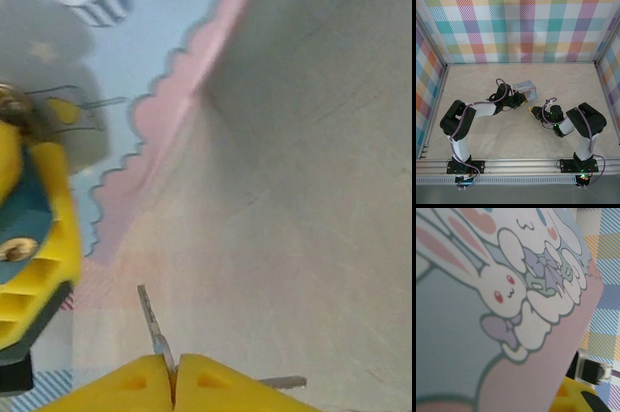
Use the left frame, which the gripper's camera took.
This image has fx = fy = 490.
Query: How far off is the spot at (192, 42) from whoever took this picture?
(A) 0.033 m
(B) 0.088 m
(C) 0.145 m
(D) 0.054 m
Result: (B)
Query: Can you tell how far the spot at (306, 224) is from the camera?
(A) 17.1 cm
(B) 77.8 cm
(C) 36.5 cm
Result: (A)
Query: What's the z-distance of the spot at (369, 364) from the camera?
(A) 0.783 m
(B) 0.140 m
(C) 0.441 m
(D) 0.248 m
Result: (B)
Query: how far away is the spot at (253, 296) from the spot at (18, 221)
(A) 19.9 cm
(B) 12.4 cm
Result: (B)
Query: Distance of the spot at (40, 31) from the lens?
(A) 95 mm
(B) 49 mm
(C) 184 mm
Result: (A)
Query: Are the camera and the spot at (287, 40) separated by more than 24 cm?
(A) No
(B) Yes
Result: (A)
